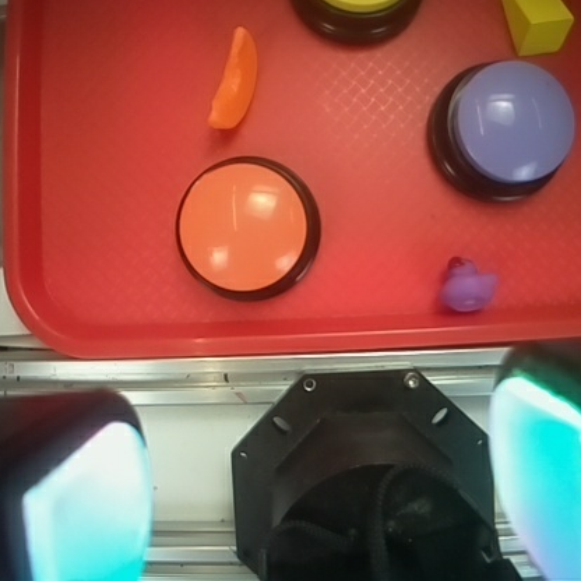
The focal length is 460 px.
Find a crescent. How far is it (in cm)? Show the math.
Location: (236, 80)
Edge pixels: (223, 129), (252, 37)
Apparent size = √((252 − 223)² + (129 − 37)²) = 96 px
Actual size ≈ 6.0 cm
Distance from the camera = focal length × actual size / apparent size = 460 × 6.0 / 96 = 28.8 cm
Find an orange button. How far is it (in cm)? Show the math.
Location: (247, 225)
Edge pixels: (176, 229), (319, 229)
Apparent size = 319 − 176 = 143 px
Actual size ≈ 8.3 cm
Distance from the camera = focal length × actual size / apparent size = 460 × 8.3 / 143 = 26.7 cm
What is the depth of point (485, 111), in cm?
26.7
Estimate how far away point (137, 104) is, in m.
0.293
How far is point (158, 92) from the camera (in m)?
0.293
